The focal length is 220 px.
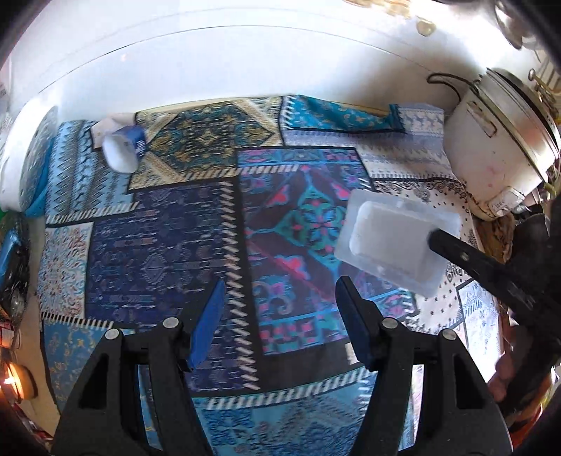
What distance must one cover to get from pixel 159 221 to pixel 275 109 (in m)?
0.241

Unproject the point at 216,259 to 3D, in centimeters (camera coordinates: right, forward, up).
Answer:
(-6.9, 22.1, -3.5)

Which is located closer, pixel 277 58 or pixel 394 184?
pixel 277 58

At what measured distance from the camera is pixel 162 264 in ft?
0.684

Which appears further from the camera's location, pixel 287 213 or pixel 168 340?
pixel 287 213

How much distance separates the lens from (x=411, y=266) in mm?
152

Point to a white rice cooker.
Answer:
[497, 147]

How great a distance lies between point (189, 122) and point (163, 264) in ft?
0.702

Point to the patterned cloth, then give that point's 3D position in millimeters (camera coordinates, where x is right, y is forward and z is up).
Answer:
(168,245), at (-127, 219, -22)

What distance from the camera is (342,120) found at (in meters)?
0.325

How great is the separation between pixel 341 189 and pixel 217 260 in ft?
0.615

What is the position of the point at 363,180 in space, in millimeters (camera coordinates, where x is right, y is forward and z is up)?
(124, 304, 70)

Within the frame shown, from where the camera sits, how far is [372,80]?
28.4cm

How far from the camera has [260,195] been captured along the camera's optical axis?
26.5cm

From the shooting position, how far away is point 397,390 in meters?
0.042

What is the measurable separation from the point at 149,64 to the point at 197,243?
26.9 centimetres

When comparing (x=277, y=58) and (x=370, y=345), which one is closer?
(x=370, y=345)

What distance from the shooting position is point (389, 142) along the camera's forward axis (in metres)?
0.352

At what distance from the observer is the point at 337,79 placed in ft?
0.929
